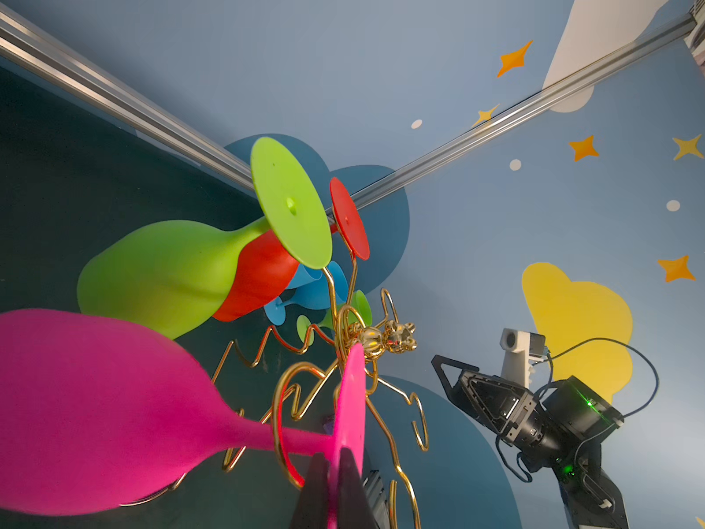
(1) Camera-to-pixel 160,191 range? Tell me briefly.
Solution: It's roughly 47cm from the lens.
(2) I'd like the distance from the camera to pixel 0,150. Tell me briefly.
Solution: The camera is 29cm from pixel 0,150.
(3) What depth does the camera see pixel 113,279 at? Tell me briefly.
Solution: I'd estimate 18cm.
(4) From the camera's point of view, is pixel 408,153 or pixel 101,17 farther away? Tell me briefly.
Solution: Looks like pixel 408,153.
(5) Can you tell how far pixel 52,137 is from the camera? Tell me briefly.
Solution: Its depth is about 34cm.
(6) How far is pixel 404,88 from me, looking through this camera? Tell me briefly.
Solution: 59cm, roughly.
(7) Using depth, how far is pixel 101,17 from pixel 160,191? Tell me briefly.
Solution: 20cm
